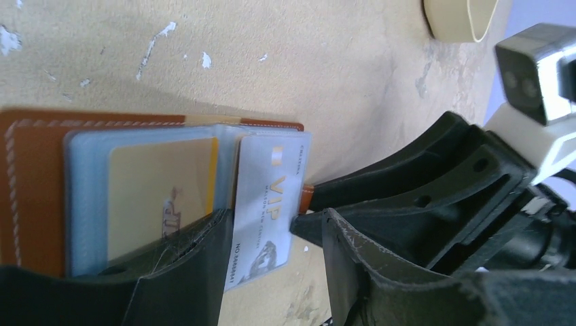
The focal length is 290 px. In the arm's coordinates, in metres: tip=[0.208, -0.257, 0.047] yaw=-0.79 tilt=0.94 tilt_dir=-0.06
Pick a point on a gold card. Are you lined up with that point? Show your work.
Gold card: pixel (162, 173)
Going straight down, the gripper lands at: (254, 205)
Gap right in the picture ~ -0.047 m
Gap up in the picture ~ 0.028 m
Picture right, in the arm's axes = (cos(yaw), sin(yaw)) = (cos(-0.79), sin(-0.79)) = (0.704, -0.710)
Picture up, in the arm's axes = (-sin(yaw), cos(yaw)) = (0.710, 0.704)
Move = gap right * picture right + gap up * picture up = -0.047 * (0.704, -0.710) + 0.028 * (0.710, 0.704) = (-0.013, 0.053) m
Goal = tip + move = (0.208, -0.257) + (-0.013, 0.053) = (0.195, -0.204) m
Distance to move = sqrt((-0.013)**2 + 0.053**2) = 0.055 m
Lined up (within 0.02 m)? 0.055 >= 0.02, so no
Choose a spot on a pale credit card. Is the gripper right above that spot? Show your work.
Pale credit card: pixel (272, 154)
Going straight down, the gripper lands at: (254, 205)
Gap right in the picture ~ 0.013 m
Gap up in the picture ~ 0.026 m
Picture right, in the arm's axes = (cos(yaw), sin(yaw)) = (cos(-0.79), sin(-0.79)) = (0.704, -0.710)
Picture up, in the arm's axes = (-sin(yaw), cos(yaw)) = (0.710, 0.704)
Move = gap right * picture right + gap up * picture up = 0.013 * (0.704, -0.710) + 0.026 * (0.710, 0.704) = (0.028, 0.009) m
Goal = tip + move = (0.208, -0.257) + (0.028, 0.009) = (0.236, -0.248) m
Distance to move = sqrt(0.028**2 + 0.009**2) = 0.029 m
Lined up (within 0.02 m)? 0.029 >= 0.02, so no
